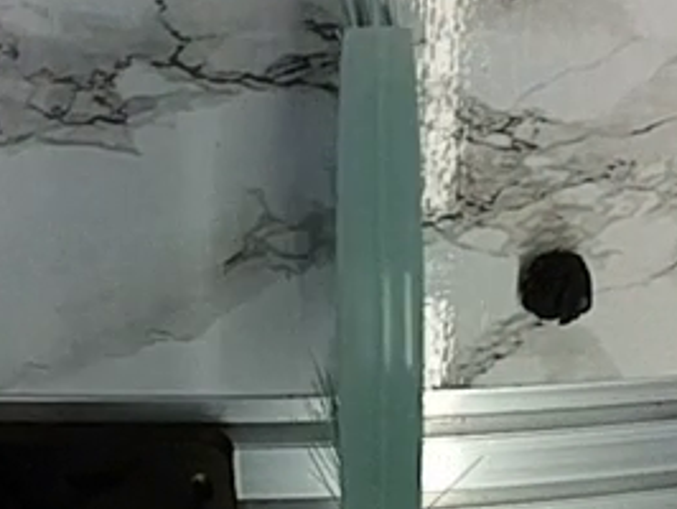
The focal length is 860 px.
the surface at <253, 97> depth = 22 cm
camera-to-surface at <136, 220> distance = 23 cm
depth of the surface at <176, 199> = 23 cm
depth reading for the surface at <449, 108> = 23 cm
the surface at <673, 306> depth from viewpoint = 25 cm
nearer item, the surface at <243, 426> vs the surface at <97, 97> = the surface at <97, 97>
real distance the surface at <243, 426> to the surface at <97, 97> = 11 cm
